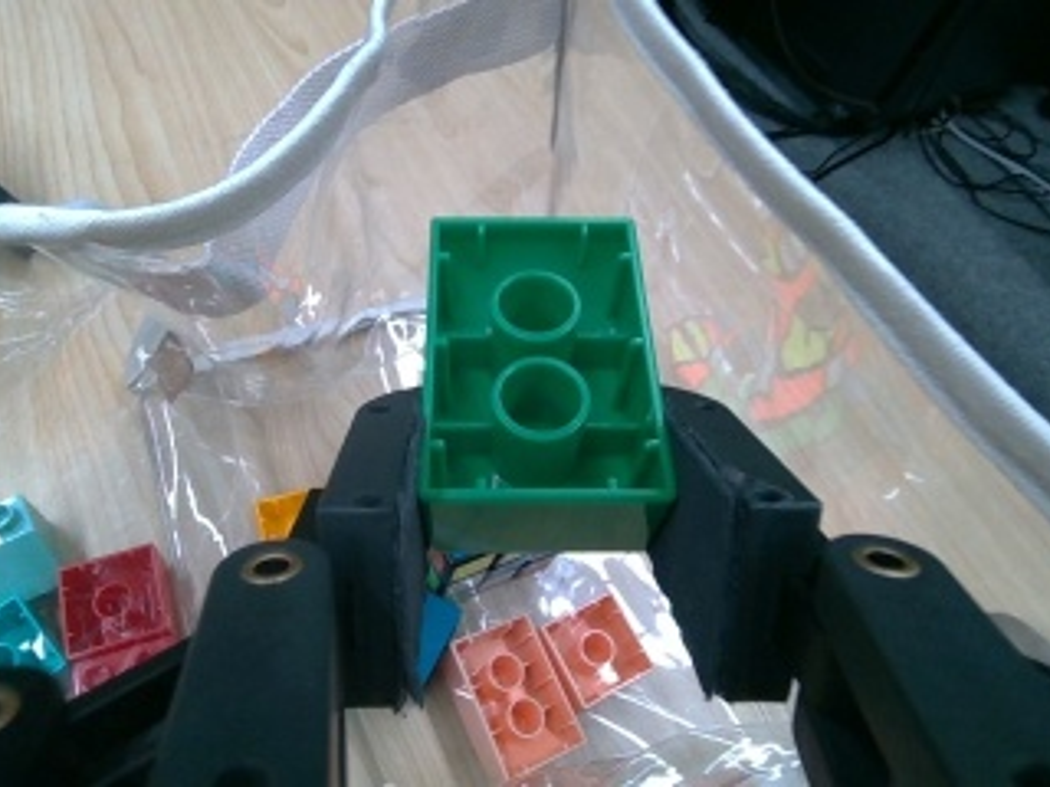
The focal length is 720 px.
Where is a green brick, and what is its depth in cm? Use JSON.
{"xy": [543, 378], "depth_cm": 9.1}
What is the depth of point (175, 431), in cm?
29.7
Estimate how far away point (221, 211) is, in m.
0.126
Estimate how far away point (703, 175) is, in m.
0.429
